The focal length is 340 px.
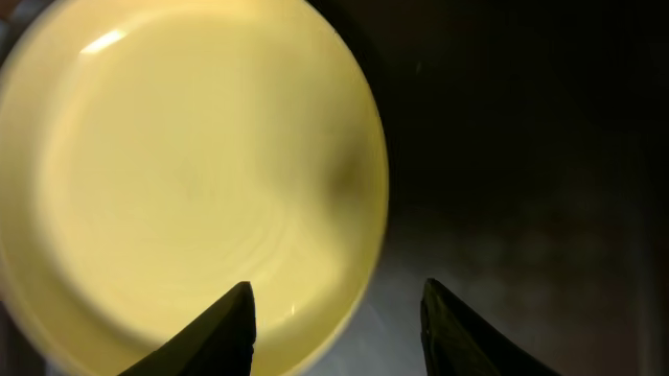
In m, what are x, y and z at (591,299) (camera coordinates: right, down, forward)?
(0.098, 0.043, 0.127)

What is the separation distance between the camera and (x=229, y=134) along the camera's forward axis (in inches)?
5.85

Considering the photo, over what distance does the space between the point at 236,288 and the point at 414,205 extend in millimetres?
78

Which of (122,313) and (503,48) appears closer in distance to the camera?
(503,48)

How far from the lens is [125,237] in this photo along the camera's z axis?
159 mm

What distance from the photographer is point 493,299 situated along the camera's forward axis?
0.13m

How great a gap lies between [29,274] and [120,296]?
0.04m

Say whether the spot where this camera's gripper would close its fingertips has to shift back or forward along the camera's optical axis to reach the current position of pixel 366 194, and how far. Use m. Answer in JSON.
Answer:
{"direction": "forward", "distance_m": 0.045}

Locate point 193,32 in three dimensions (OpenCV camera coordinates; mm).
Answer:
(-60, -67, 147)

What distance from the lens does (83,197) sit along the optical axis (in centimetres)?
16.2

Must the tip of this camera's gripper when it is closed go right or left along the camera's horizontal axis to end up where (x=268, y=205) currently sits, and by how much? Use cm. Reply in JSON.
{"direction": "left", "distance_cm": 2.7}

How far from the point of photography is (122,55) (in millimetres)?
156

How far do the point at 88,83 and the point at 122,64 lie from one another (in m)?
0.02

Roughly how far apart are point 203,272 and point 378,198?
8.5cm

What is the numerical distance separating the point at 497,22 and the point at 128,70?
0.16 meters

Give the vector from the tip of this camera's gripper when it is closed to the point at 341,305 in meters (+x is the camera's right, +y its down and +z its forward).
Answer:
(0.004, 0.014, 0.044)

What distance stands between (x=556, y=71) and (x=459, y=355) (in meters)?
0.12

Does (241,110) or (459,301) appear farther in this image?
(241,110)

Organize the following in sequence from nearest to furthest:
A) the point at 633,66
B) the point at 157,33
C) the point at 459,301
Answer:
the point at 459,301 → the point at 633,66 → the point at 157,33

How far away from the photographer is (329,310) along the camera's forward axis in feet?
0.46

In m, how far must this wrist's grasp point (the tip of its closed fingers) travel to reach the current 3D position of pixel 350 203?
0.05

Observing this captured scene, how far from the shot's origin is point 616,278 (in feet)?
0.41

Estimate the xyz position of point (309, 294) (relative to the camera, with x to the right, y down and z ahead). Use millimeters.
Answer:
(-9, 44, 140)

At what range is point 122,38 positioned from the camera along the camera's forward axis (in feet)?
0.51

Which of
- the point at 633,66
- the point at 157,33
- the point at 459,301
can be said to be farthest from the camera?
the point at 157,33

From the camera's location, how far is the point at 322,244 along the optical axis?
0.463 ft

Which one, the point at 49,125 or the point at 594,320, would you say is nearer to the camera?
the point at 594,320
